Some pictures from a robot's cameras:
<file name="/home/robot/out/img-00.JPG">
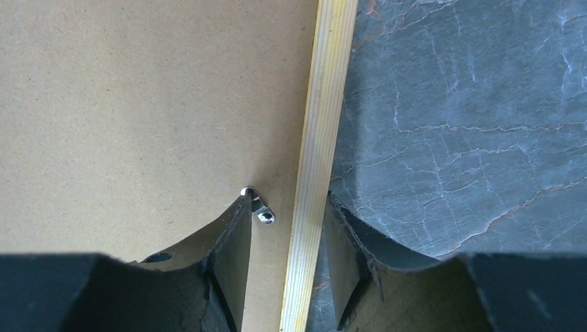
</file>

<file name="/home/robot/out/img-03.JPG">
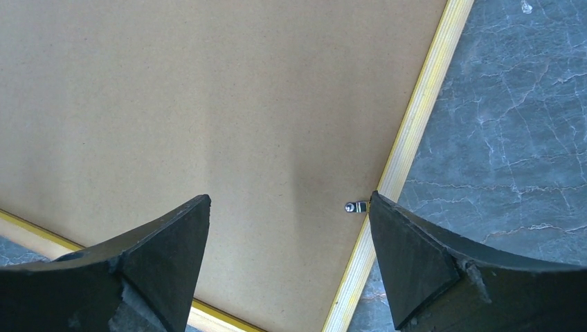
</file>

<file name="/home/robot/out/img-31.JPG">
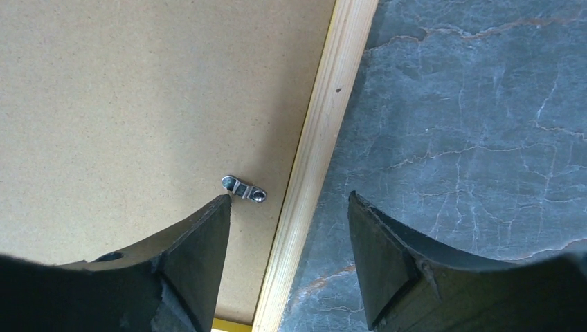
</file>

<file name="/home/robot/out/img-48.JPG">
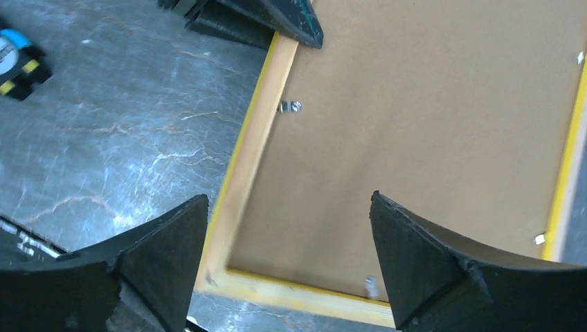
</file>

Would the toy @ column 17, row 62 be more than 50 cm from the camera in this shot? No.
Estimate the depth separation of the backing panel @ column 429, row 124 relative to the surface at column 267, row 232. 4.1 cm more distance.
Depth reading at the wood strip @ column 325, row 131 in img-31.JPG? That's 13.4 cm.
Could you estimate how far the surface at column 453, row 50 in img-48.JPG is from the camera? Estimated at 27.3 cm.
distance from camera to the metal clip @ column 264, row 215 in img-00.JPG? Estimated at 16.3 cm.
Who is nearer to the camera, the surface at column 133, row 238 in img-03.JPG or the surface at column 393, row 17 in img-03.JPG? The nearer one is the surface at column 133, row 238 in img-03.JPG.
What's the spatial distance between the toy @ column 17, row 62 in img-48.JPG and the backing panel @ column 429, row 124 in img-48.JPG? Straight line: 35.2 cm.
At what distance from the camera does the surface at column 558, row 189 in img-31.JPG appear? Maybe 15.6 cm.
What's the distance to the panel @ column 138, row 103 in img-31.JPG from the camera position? It's about 14.5 cm away.
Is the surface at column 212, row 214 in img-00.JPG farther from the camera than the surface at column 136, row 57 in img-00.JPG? Yes.
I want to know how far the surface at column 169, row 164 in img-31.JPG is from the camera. Somewhere near 15.7 cm.
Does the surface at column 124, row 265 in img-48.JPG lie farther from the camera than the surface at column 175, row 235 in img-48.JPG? No.
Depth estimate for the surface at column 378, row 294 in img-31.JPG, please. Somewhere near 9.6 cm.
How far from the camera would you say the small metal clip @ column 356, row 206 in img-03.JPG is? About 22.4 cm from the camera.
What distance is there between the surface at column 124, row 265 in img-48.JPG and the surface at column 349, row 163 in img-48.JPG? Approximately 21.2 cm.
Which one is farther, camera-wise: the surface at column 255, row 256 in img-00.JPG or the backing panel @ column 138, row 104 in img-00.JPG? That would be the surface at column 255, row 256 in img-00.JPG.
